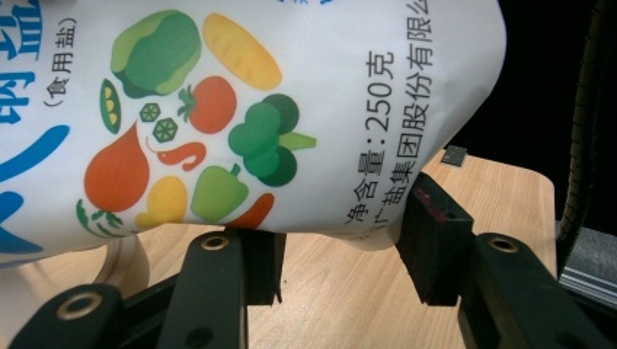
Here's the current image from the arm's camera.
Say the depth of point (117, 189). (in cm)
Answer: 6.4 centimetres
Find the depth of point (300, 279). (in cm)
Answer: 21.1 centimetres
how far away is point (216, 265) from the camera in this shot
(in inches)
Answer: 2.5 inches
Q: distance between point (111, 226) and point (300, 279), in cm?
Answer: 16.0 centimetres
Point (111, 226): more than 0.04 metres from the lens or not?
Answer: Yes
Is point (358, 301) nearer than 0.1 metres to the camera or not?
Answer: No
